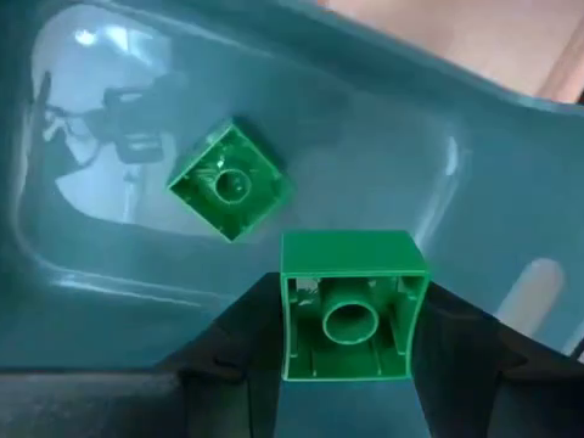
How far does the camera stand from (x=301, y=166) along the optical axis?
174 millimetres

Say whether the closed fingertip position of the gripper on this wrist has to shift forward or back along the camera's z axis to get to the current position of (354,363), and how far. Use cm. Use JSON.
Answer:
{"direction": "back", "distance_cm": 1.9}

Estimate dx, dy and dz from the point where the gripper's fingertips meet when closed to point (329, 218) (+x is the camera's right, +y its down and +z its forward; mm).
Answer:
(5, -20, 78)

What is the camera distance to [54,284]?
0.167 metres

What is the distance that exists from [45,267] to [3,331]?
39mm

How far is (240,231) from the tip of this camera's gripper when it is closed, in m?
0.073

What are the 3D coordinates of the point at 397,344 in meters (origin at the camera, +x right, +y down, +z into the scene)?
(0.025, 0.030, 0.092)

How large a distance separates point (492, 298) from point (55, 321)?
0.167 metres

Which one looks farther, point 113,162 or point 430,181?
point 430,181

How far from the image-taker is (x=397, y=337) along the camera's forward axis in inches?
3.64

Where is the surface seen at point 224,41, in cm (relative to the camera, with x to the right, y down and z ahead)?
(-2.5, -6.6, 14.7)

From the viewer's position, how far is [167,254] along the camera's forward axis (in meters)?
0.179

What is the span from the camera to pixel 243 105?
0.158 m

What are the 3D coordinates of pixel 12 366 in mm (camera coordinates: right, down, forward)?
(-88, 47, 125)

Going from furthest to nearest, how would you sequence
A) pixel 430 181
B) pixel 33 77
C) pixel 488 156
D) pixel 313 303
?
pixel 430 181 → pixel 488 156 → pixel 33 77 → pixel 313 303

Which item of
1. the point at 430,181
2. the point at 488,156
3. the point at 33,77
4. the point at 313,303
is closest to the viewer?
the point at 313,303

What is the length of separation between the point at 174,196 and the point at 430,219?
12.0cm

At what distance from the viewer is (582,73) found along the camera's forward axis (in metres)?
0.182

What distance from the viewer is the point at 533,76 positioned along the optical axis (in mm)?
178

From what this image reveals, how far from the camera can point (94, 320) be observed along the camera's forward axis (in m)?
0.158

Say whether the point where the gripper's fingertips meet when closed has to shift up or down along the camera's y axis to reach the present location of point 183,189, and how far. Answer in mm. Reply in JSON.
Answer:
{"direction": "up", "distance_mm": 32}

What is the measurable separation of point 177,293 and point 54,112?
90mm

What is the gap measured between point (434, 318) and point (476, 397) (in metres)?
0.018

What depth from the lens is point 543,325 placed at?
0.128 metres

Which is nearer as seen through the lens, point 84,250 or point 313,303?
point 313,303

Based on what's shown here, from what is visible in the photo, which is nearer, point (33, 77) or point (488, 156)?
point (33, 77)

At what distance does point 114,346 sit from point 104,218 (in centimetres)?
5.3
